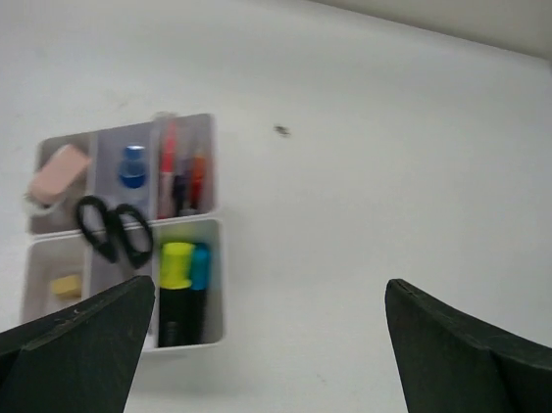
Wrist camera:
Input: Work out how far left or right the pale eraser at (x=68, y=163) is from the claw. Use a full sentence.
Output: Laterally, the pale eraser at (x=68, y=163) lies away from the gripper tips by 16.5 cm to the left.
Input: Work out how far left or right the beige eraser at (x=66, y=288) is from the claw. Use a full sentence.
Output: Laterally, the beige eraser at (x=66, y=288) lies away from the gripper tips by 18.8 cm to the left.
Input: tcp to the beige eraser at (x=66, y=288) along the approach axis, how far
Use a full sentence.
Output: The forward distance from the fingertips along the gripper's pointing direction to the beige eraser at (x=66, y=288) is 10.1 cm.
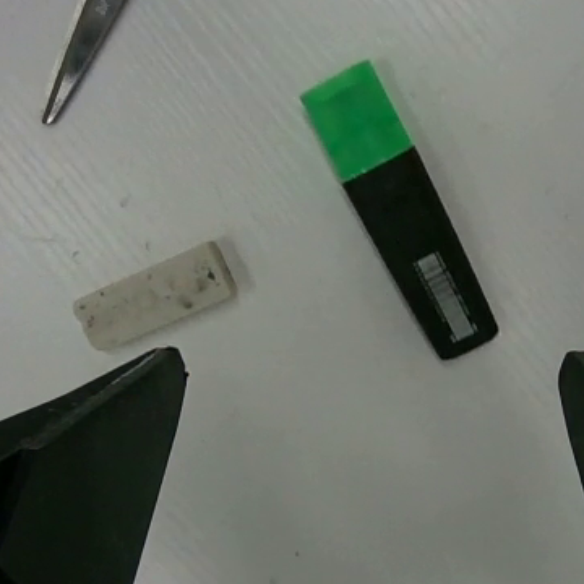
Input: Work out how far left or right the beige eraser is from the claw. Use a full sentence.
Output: Laterally, the beige eraser lies away from the gripper tips by 6.2 cm to the left.
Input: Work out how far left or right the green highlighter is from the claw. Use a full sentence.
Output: Laterally, the green highlighter lies away from the gripper tips by 0.3 cm to the right.
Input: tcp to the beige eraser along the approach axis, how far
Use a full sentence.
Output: The forward distance from the fingertips along the gripper's pointing direction to the beige eraser is 5.9 cm.
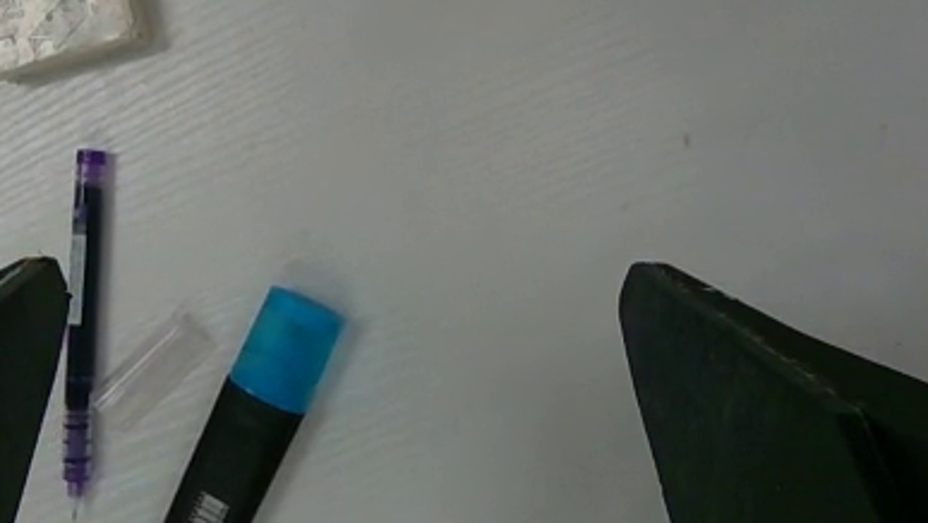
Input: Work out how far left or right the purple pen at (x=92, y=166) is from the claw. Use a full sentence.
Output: Laterally, the purple pen lies away from the gripper tips by 8.3 cm to the left.
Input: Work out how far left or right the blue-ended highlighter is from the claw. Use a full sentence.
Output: Laterally, the blue-ended highlighter lies away from the gripper tips by 2.3 cm to the left.
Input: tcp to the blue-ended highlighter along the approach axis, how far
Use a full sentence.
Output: The forward distance from the fingertips along the gripper's pointing direction to the blue-ended highlighter is 4.9 cm.
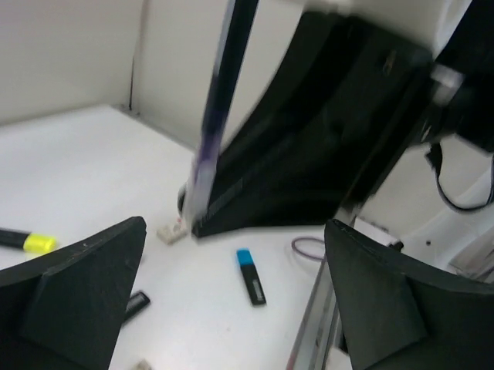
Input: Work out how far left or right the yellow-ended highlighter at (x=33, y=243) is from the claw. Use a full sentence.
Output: Laterally, the yellow-ended highlighter at (x=33, y=243) lies away from the gripper tips by 29.2 cm to the left.
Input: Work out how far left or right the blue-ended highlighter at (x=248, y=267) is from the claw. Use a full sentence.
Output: Laterally, the blue-ended highlighter at (x=248, y=267) lies away from the gripper tips by 1.2 cm to the right.
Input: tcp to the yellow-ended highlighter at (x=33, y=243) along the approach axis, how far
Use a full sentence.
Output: The forward distance from the fingertips along the gripper's pointing direction to the yellow-ended highlighter at (x=33, y=243) is 12.5 cm.
